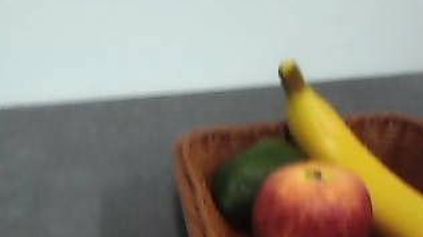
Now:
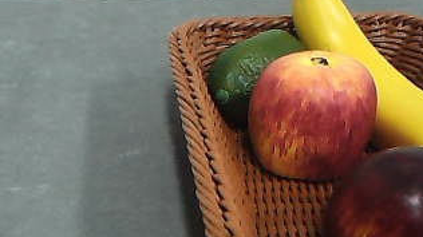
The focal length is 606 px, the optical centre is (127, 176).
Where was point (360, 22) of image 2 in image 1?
[352, 123]
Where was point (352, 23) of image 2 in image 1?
[344, 128]
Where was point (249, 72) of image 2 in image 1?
[250, 181]
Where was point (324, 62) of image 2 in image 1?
[319, 175]
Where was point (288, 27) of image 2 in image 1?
[284, 133]
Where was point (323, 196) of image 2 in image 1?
out of view
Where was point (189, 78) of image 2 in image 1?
[193, 190]
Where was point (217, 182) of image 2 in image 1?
out of view
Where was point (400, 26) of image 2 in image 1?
[391, 125]
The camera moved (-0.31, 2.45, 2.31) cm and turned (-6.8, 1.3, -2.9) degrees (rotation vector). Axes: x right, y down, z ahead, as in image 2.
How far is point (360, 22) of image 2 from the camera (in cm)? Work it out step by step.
In image 1: (352, 123)
Lens distortion: small
Without the rotation = (352, 123) rotated by (6.8, -1.3, 2.9) degrees = (344, 62)
Disparity in y = 62 − 22 = 40 px
Pixels from centre = 62 − 176 = -114 px
Depth = (focal length × move down − pixels from centre × move ahead) / disparity = (606 × 2.45 − (-114) × 2.31) / 40 = (1484.7 − (-263.34)) / 40 = 1748.04 / 40 = 43.7 cm
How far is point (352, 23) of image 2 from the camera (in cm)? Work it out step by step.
In image 1: (344, 128)
Lens distortion: small
Without the rotation = (344, 128) rotated by (6.8, -1.3, 2.9) degrees = (336, 66)
Disparity in y = 66 − 23 = 43 px
Pixels from centre = 66 − 176 = -110 px
Depth = (focal length × move down − pixels from centre × move ahead) / disparity = (606 × 2.45 − (-110) × 2.31) / 43 = (1484.7 − (-254.1)) / 43 = 1738.8 / 43 = 40.4 cm
